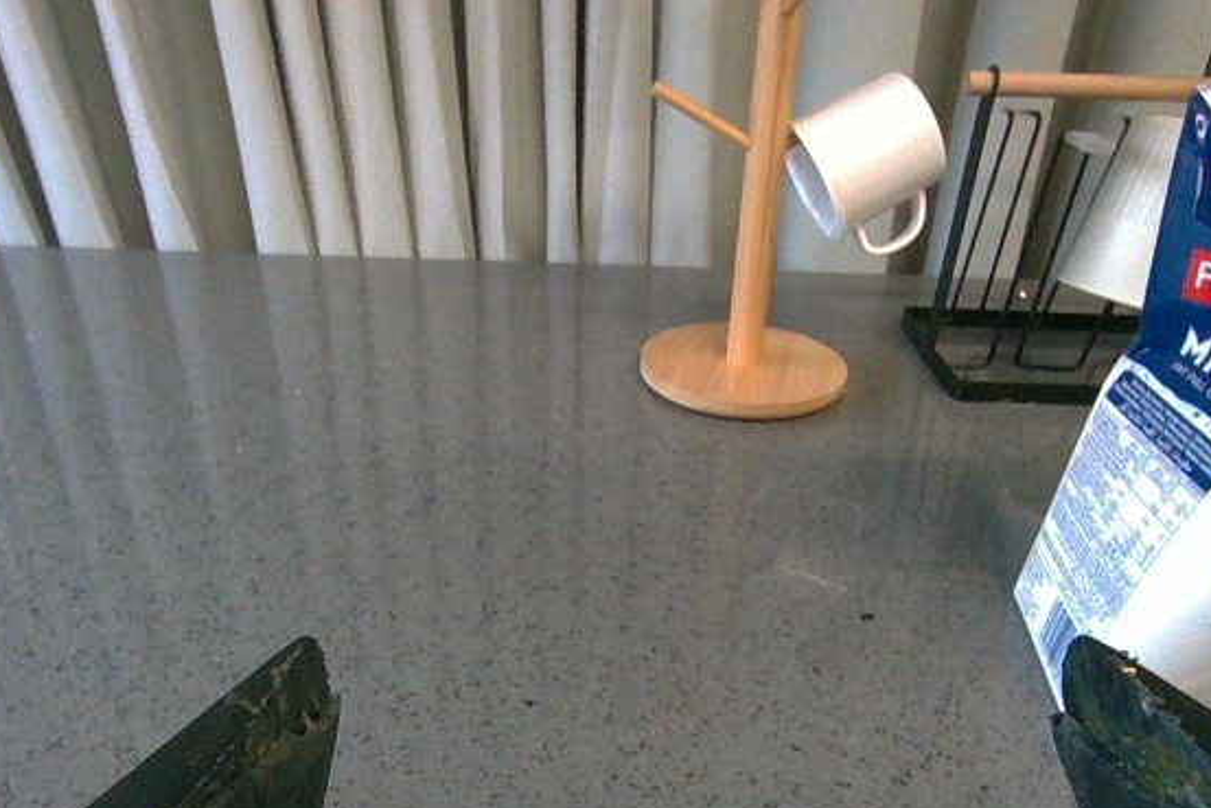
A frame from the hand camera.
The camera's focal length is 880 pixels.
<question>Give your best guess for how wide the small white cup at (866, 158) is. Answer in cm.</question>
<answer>7.8 cm</answer>
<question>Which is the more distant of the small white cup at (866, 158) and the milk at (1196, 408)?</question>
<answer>The small white cup</answer>
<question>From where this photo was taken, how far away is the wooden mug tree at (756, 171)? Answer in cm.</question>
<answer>47.0 cm</answer>
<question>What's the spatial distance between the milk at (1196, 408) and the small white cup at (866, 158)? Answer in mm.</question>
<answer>241 mm</answer>
